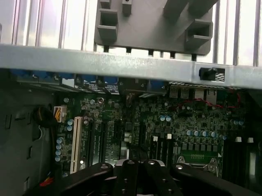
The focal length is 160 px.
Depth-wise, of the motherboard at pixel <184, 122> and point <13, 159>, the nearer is point <13, 159>.
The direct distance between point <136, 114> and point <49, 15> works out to 23.1 cm.
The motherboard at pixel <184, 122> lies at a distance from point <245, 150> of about 11.3 cm.
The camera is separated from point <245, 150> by 26.6 cm.
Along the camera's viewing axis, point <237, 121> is 26.6 cm out.
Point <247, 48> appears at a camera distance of 29.9 cm.
